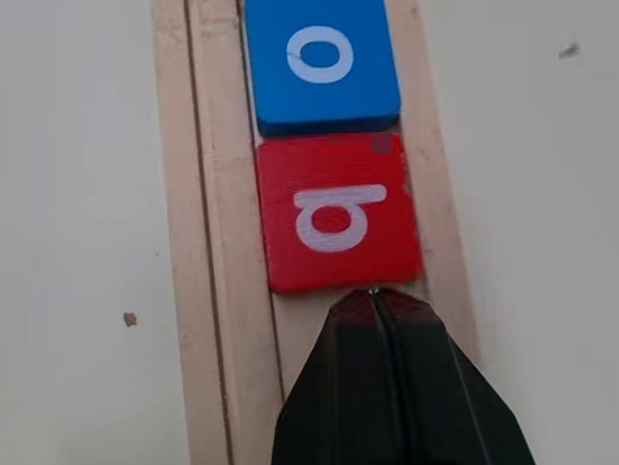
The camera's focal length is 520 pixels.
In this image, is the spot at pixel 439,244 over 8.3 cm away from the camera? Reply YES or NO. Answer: YES
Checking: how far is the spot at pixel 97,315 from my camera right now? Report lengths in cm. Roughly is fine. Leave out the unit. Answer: 13
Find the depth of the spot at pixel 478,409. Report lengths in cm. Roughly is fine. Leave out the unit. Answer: 6
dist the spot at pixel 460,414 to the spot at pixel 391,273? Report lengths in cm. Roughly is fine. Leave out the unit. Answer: 4
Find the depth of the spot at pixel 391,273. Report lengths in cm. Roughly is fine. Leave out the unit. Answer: 10
